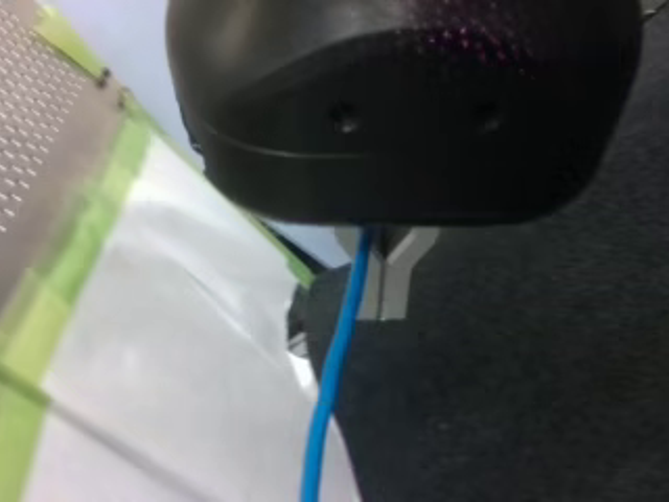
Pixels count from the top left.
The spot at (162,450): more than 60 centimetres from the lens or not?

no

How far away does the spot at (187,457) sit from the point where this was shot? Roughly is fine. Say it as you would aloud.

forty-seven centimetres

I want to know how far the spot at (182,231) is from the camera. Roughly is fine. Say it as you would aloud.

sixty-seven centimetres

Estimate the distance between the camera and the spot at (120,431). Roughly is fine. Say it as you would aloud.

forty-three centimetres

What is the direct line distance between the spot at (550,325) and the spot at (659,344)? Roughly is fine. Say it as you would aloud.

ten centimetres

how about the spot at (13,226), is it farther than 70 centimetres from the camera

no

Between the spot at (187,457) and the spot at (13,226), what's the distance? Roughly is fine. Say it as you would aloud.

twenty-one centimetres

